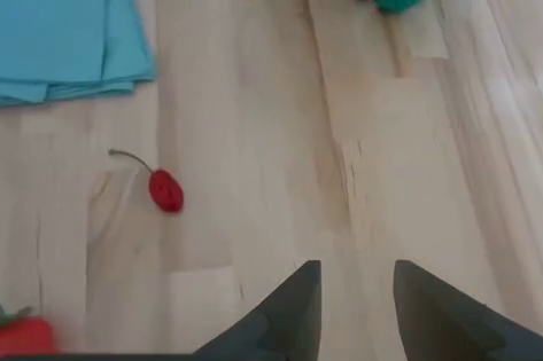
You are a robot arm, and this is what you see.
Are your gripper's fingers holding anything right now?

No, nothing.

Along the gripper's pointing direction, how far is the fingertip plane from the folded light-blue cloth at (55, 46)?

210 millimeters forward.

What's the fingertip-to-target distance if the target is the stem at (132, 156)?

approx 235 millimeters

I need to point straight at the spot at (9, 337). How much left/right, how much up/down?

About 185 millimeters to the left and 82 millimeters down.

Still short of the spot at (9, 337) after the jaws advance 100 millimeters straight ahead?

No.

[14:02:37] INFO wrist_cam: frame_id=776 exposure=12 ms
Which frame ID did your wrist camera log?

776

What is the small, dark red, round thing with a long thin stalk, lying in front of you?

A cherry, possibly artificial

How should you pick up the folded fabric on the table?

Pinch it gently through all its layers so it stays folded.

